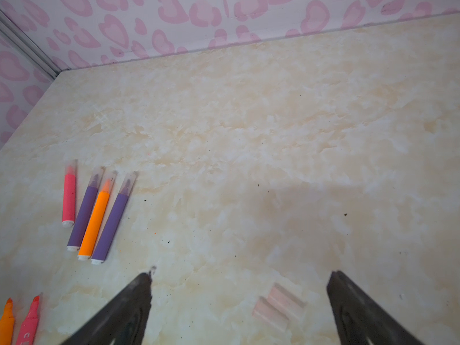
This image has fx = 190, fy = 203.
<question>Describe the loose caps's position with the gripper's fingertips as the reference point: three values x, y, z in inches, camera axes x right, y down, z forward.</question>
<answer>[2.1, 3.2, 4.6]</answer>
